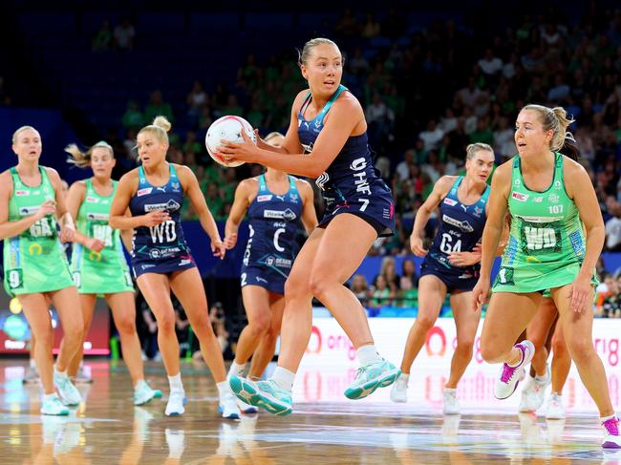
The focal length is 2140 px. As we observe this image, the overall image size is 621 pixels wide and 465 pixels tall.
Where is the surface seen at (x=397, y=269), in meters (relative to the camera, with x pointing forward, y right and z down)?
(31.77, 1.30, 0.55)

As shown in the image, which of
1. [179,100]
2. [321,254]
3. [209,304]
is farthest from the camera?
[179,100]

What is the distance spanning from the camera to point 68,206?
66.6 ft

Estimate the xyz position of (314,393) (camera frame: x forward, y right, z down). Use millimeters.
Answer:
(21078, 42, 1588)

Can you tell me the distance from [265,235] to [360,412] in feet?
6.01

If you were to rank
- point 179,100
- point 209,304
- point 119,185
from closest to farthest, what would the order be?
point 119,185 → point 209,304 → point 179,100

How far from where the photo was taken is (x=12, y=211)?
56.4 feet

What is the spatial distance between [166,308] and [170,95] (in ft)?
85.0

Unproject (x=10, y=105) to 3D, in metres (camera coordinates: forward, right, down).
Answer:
(38.00, -5.31, -2.25)

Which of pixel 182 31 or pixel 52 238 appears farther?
pixel 182 31

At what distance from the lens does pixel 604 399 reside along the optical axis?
1266cm

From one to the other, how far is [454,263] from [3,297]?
1936 centimetres

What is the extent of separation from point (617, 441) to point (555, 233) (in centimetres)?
141

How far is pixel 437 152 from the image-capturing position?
119 feet

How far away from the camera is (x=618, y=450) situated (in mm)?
12187

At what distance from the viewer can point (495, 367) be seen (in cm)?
2852

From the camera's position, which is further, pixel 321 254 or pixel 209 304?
pixel 209 304

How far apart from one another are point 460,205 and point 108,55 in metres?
25.6

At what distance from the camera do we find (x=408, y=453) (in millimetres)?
12039

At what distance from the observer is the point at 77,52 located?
42.7 metres

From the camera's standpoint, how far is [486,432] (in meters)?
14.2

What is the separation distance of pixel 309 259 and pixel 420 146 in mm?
24921

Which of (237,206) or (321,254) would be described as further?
(237,206)
